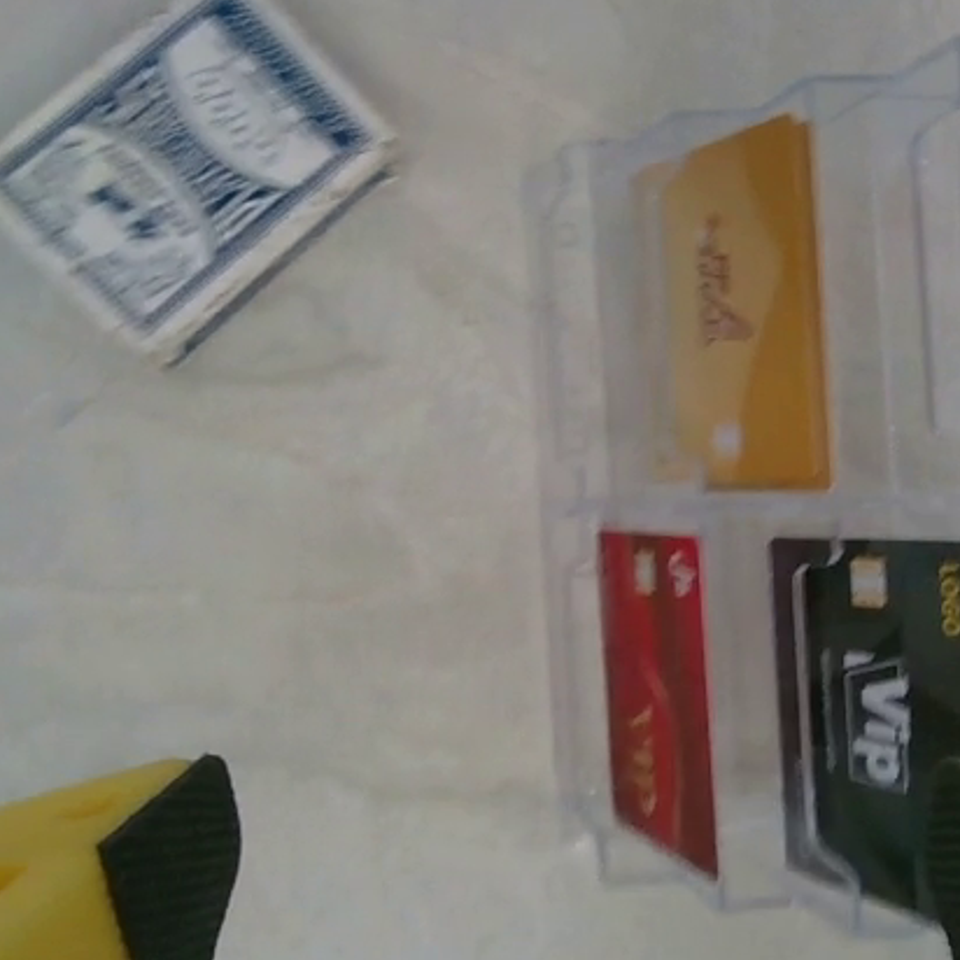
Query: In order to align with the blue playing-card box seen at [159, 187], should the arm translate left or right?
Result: Left
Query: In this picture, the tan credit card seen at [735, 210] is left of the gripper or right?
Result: Right
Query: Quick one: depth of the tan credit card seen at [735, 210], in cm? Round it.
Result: 22 centimeters
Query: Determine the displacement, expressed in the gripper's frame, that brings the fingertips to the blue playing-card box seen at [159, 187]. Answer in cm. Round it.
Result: Left 11 centimeters, up 3 centimeters, forward 17 centimeters
